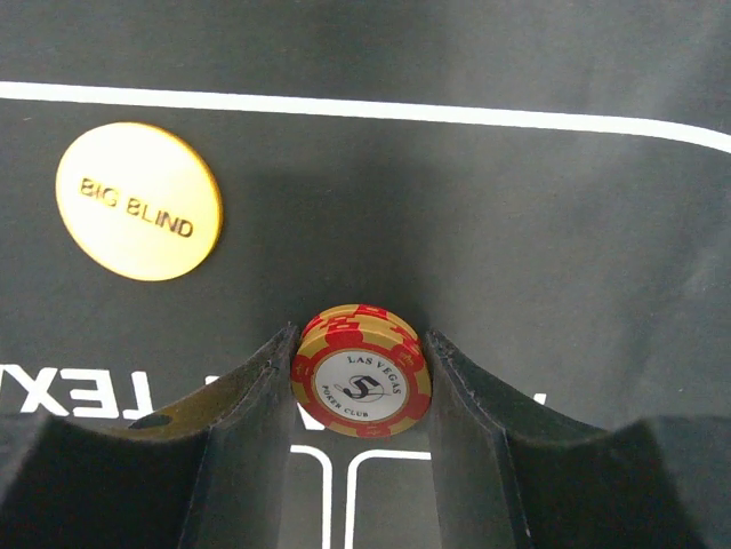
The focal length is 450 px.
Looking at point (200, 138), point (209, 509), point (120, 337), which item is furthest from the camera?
point (120, 337)

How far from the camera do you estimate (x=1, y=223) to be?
0.457 feet

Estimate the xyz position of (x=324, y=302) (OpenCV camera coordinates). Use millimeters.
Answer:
(-14, 8, 149)

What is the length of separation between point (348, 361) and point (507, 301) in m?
0.060

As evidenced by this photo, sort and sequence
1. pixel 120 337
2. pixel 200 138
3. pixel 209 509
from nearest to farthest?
pixel 209 509
pixel 200 138
pixel 120 337

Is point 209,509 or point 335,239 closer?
point 209,509

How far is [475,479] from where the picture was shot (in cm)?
7.9

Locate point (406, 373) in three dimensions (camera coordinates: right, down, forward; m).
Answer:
(0.011, 0.025, 0.121)

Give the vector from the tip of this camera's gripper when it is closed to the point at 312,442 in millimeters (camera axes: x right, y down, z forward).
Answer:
(-19, 44, 25)

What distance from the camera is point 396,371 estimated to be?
0.121 m

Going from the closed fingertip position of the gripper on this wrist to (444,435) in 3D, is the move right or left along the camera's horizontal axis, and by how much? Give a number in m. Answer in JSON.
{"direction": "right", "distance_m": 0.021}

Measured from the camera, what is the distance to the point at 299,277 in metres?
0.145

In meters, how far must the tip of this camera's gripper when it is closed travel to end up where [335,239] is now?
0.034

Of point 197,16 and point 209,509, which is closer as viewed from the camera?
point 209,509

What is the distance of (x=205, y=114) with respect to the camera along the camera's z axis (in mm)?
125

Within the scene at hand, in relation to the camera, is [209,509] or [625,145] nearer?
[209,509]

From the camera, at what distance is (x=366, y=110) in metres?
0.124

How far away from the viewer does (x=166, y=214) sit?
5.25 inches

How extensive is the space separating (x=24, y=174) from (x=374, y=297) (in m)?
0.113

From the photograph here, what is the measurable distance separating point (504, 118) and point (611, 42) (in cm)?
3.2

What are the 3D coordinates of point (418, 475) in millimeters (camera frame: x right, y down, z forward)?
(21, 79, 180)

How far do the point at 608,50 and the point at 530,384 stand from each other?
0.108 metres

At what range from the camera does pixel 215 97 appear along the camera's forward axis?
123 millimetres

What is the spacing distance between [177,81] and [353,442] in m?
0.136

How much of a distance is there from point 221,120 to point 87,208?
4.9 cm

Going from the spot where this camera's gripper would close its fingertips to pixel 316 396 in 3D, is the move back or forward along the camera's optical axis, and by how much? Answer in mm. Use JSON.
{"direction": "back", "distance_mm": 22}

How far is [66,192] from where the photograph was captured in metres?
0.132
